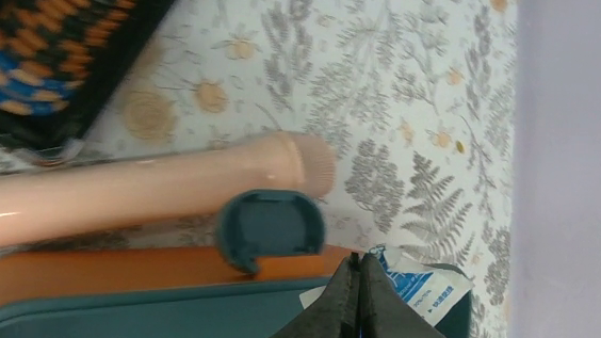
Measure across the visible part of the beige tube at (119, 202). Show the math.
Real size ≈ 3.1 cm
Edges: (114, 163), (122, 226)
Size in the image = √((122 - 114)² + (226 - 163)²) = 64 px
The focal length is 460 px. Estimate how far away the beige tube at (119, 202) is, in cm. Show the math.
Depth = focal length · real size / size in the image = 460 · 3.1 / 64 = 22.3 cm
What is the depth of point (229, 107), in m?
0.290
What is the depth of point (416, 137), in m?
0.391
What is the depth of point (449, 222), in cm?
42.5
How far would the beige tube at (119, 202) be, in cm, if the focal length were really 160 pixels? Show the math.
Depth = focal length · real size / size in the image = 160 · 3.1 / 64 = 7.8 cm
